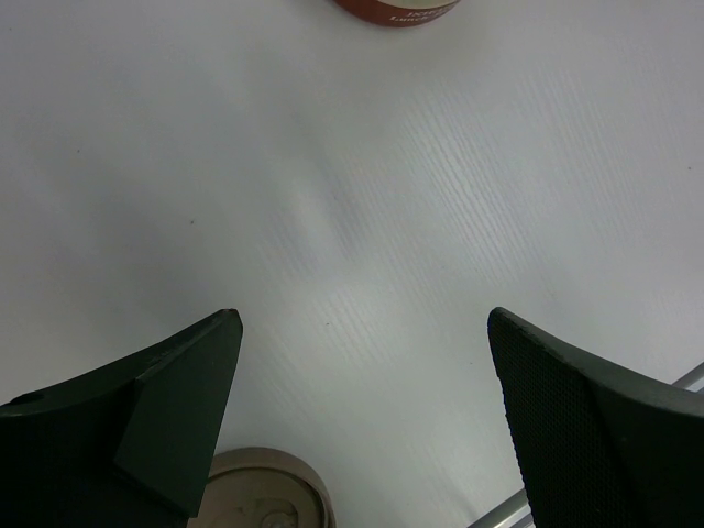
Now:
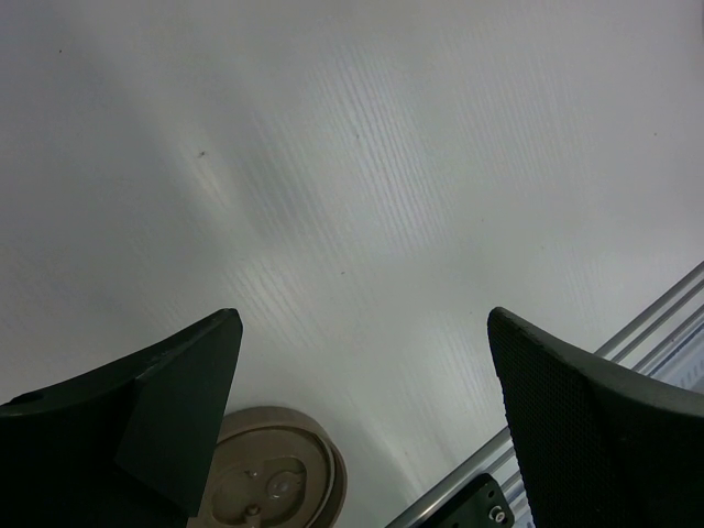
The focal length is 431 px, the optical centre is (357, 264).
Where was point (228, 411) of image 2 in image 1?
[219, 450]
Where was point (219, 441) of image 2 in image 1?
[211, 475]
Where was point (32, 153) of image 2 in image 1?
[56, 225]
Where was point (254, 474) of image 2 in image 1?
[247, 511]
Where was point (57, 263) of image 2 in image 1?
[75, 313]
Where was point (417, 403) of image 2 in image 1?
[418, 454]
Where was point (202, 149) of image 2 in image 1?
[192, 214]
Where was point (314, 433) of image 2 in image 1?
[305, 479]
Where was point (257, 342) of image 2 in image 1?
[248, 386]
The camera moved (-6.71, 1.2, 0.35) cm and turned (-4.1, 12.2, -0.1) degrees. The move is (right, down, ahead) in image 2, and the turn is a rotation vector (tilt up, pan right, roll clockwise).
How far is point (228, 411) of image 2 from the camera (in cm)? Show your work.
Match in image 1: (219, 450)
Lens distortion: small
With the camera's turn undone = (219, 450) rotated by (4.1, -12.2, 0.1) degrees = (114, 430)
Shift in x = 114 - 228 = -114 px
Pixels from centre = 114 - 357 = -243 px
Depth = (focal length × move right - pixels from centre × move ahead) / shift = (431 × (-6.71) - (-243) × 0.35) / (-114) = (-2892.01 - (-85.05)) / (-114) = -2806.96 / (-114) = 24.6 cm
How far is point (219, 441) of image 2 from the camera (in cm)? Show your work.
Match in image 1: (211, 475)
Lens distortion: small
With the camera's turn undone = (211, 475) rotated by (4.1, -12.2, 0.1) degrees = (106, 457)
Shift in x = 106 - 219 = -113 px
Pixels from centre = 106 - 357 = -251 px
Depth = (focal length × move right - pixels from centre × move ahead) / shift = (431 × (-6.71) - (-251) × 0.35) / (-113) = (-2892.01 - (-87.85)) / (-113) = -2804.16 / (-113) = 24.8 cm
